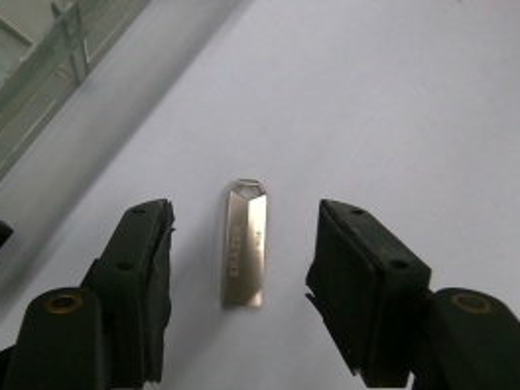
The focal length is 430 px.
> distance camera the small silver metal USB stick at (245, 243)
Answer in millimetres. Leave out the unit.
131
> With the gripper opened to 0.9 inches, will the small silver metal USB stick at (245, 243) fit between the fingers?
yes
